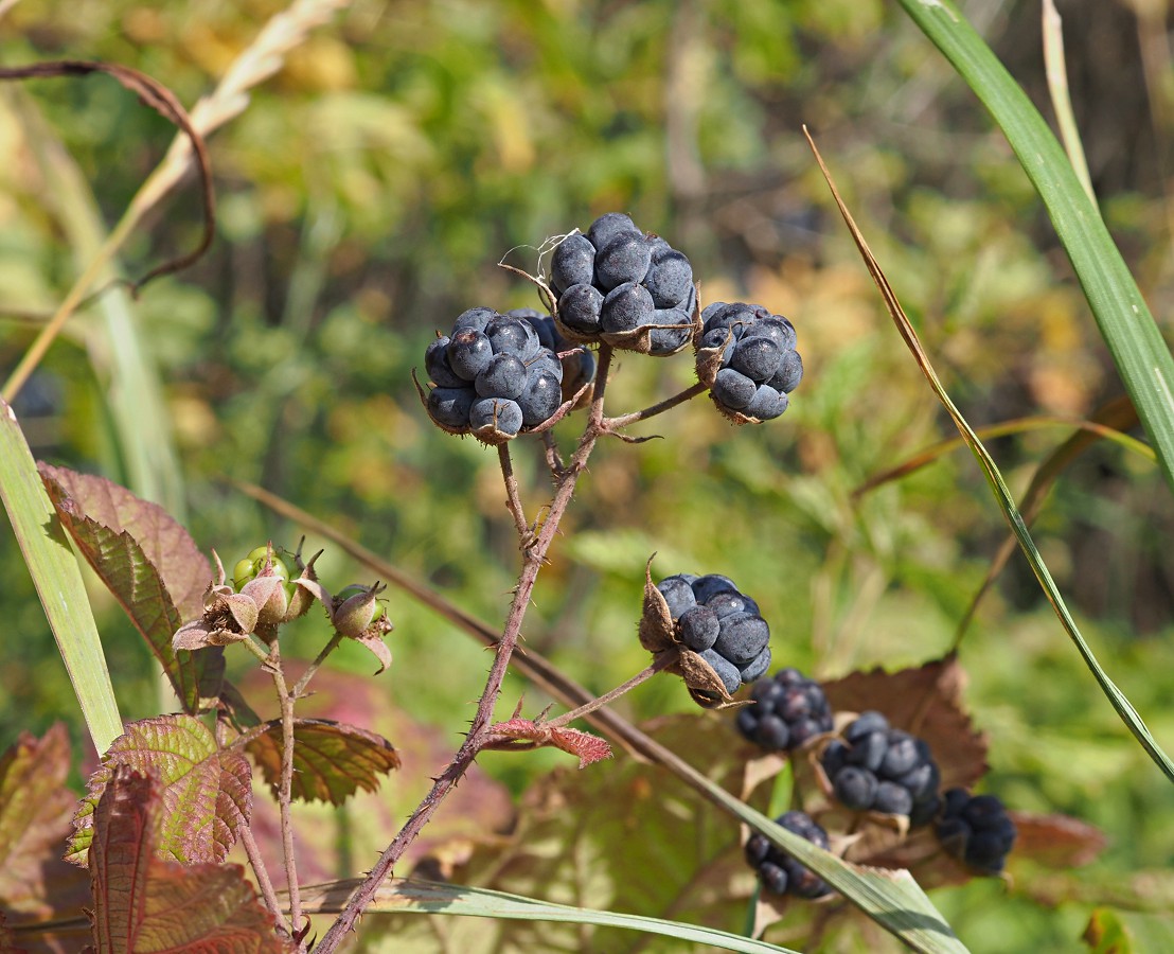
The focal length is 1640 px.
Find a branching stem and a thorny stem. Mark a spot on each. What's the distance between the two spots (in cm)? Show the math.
Branching stem: pixel (497, 673), depth ≈ 16.9 cm
Thorny stem: pixel (288, 781), depth ≈ 17.3 cm
Gap across the image ≈ 2.5 cm
Depth gap = 17.3 - 16.9 = 0.4 cm
Straight-line distance = √(gap across the image² + depth gap²) = √(2.5² + 0.4²) = 2.5 cm
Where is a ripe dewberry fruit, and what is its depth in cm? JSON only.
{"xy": [622, 288], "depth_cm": 17.3}
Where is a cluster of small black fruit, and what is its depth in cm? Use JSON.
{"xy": [866, 780], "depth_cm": 20.9}
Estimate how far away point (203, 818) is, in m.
0.172
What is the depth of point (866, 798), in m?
0.209
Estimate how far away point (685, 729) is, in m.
0.229
